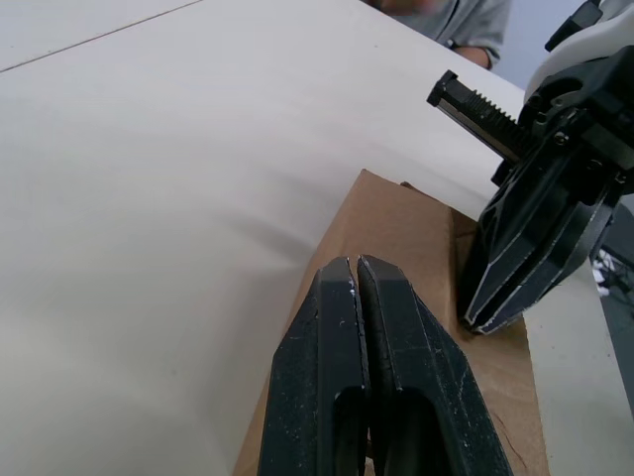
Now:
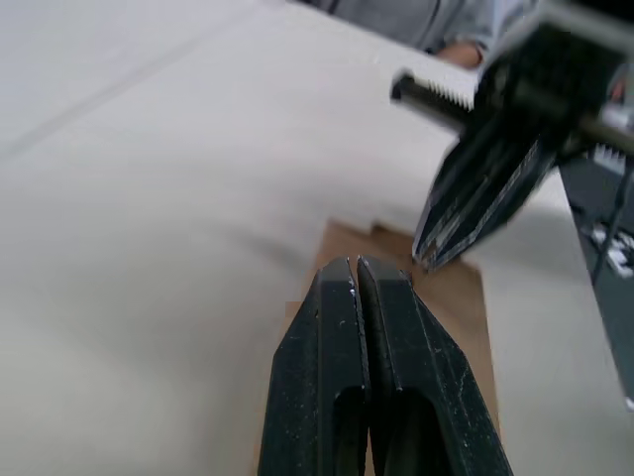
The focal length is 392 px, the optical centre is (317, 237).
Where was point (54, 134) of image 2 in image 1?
[63, 70]
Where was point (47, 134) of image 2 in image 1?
[54, 68]
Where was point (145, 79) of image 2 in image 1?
[162, 30]
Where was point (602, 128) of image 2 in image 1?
out of view
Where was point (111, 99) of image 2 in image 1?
[125, 44]
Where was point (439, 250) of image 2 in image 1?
moved
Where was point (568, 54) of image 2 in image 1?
out of view
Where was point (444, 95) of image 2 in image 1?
moved
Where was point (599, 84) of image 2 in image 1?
out of view
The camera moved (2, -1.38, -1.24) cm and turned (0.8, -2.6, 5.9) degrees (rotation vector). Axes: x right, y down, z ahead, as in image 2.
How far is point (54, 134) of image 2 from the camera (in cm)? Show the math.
In image 1: (63, 70)
Lens distortion: small
Without the rotation = (63, 70) rotated by (-0.8, 2.6, -5.9) degrees = (74, 106)
Disparity in y = 106 - 134 = -28 px
Pixels from centre = 106 - 237 = -131 px
Depth = (focal length × move down - pixels from centre × move ahead) / disparity = (392 × (-1.38) - (-131) × (-1.24)) / (-28) = (-540.96 - 162.44) / (-28) = -703.4 / (-28) = 25.1 cm
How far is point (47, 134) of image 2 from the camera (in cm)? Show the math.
In image 1: (54, 68)
Lens distortion: small
Without the rotation = (54, 68) rotated by (-0.8, 2.6, -5.9) degrees = (65, 105)
Disparity in y = 105 - 134 = -29 px
Pixels from centre = 105 - 237 = -132 px
Depth = (focal length × move down - pixels from centre × move ahead) / disparity = (392 × (-1.38) - (-132) × (-1.24)) / (-29) = (-540.96 - 163.68) / (-29) = -704.64 / (-29) = 24.3 cm
